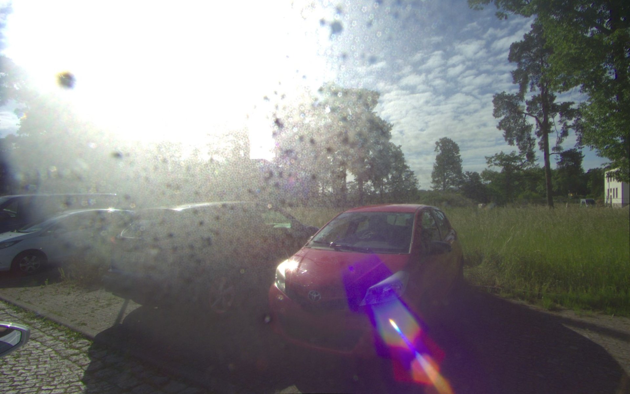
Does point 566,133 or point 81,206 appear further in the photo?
point 566,133

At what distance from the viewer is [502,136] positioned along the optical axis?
40772 millimetres

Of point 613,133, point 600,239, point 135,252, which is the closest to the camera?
point 135,252

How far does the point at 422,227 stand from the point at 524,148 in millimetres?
43291

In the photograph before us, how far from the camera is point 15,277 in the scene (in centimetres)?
733

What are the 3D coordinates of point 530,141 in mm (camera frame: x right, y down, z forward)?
(26219, -7208, 39323)

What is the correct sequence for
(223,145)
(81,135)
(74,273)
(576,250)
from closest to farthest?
1. (576,250)
2. (74,273)
3. (81,135)
4. (223,145)

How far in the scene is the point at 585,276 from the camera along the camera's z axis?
5.15 m

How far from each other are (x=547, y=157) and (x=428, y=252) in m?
41.0

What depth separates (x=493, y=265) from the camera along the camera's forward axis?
19.9 ft

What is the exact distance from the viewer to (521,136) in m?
39.7

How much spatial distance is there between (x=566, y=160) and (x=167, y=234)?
1645 inches

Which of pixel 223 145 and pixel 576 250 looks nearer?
pixel 576 250

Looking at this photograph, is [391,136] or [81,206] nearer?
[81,206]

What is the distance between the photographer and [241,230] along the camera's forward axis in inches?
189

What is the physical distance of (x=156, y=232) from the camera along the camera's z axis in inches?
161

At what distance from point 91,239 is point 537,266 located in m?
10.5

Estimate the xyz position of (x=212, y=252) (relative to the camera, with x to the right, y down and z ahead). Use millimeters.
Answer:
(-1340, 621, 4204)

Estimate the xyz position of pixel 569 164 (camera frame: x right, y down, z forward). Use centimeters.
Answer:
(2771, -408, 3513)

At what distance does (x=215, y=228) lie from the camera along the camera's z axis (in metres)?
4.40

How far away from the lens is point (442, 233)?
4.44 meters

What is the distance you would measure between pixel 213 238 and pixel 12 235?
679 centimetres

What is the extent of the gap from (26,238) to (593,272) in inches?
460
